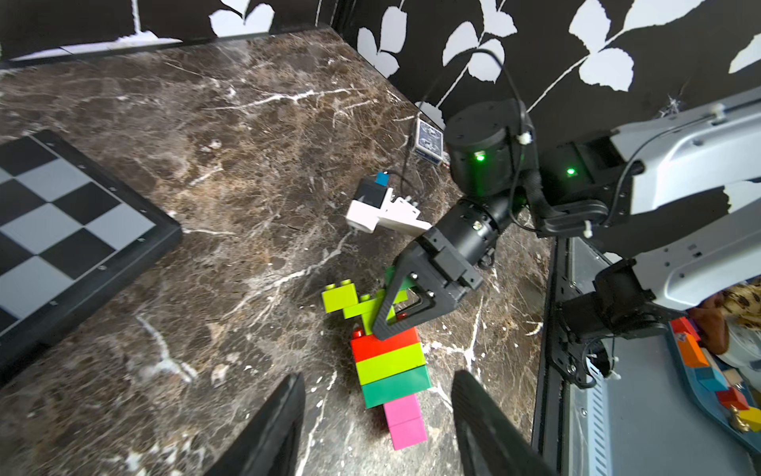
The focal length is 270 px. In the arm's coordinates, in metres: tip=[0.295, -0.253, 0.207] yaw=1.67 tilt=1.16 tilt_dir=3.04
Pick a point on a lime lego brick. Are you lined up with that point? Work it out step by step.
Lime lego brick: pixel (402, 359)
Spot straight below the gripper: (283, 419)
Offset right in the picture ≈ 0.093 m
Offset up in the picture ≈ 0.043 m
Picture right, in the arm's axes = (cos(yaw), sin(yaw)) = (cos(1.67), sin(1.67)) = (-0.099, 0.995)
Picture up, in the arm's axes = (-sin(yaw), cos(yaw)) = (-0.995, -0.099)
Move = offset right * picture right + offset up * picture up = 0.093 * (-0.099, 0.995) + 0.043 * (-0.995, -0.099) = (-0.052, 0.088) m
New position = tip + move = (0.295, -0.253) + (-0.052, 0.088) = (0.243, -0.165) m
Length of the move = sqrt((-0.052)^2 + 0.088^2) = 0.102 m
Lined up (within 0.02 m)? 0.102 >= 0.02, so no
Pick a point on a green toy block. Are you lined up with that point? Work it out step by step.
Green toy block: pixel (400, 385)
Spot straight below the gripper: (283, 419)
Offset right in the picture ≈ 0.093 m
Offset up in the picture ≈ 0.024 m
Picture right, in the arm's axes = (cos(yaw), sin(yaw)) = (cos(1.67), sin(1.67)) = (-0.099, 0.995)
Picture up, in the arm's axes = (-sin(yaw), cos(yaw)) = (-0.995, -0.099)
Move = offset right * picture right + offset up * picture up = 0.093 * (-0.099, 0.995) + 0.024 * (-0.995, -0.099) = (-0.033, 0.090) m
New position = tip + move = (0.295, -0.253) + (-0.033, 0.090) = (0.262, -0.163) m
Length of the move = sqrt((-0.033)^2 + 0.090^2) = 0.096 m
Lined up (within 0.02 m)? 0.096 >= 0.02, so no
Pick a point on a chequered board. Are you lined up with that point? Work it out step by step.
Chequered board: pixel (72, 222)
Spot straight below the gripper: (283, 419)
Offset right in the picture ≈ -0.196 m
Offset up in the picture ≈ 0.117 m
Picture right, in the arm's axes = (cos(yaw), sin(yaw)) = (cos(1.67), sin(1.67)) = (-0.099, 0.995)
Picture up, in the arm's axes = (-sin(yaw), cos(yaw)) = (-0.995, -0.099)
Move = offset right * picture right + offset up * picture up = -0.196 * (-0.099, 0.995) + 0.117 * (-0.995, -0.099) = (-0.097, -0.207) m
New position = tip + move = (0.295, -0.253) + (-0.097, -0.207) = (0.198, -0.460) m
Length of the move = sqrt((-0.097)^2 + (-0.207)^2) = 0.229 m
Lined up (within 0.02 m)? 0.229 >= 0.02, so no
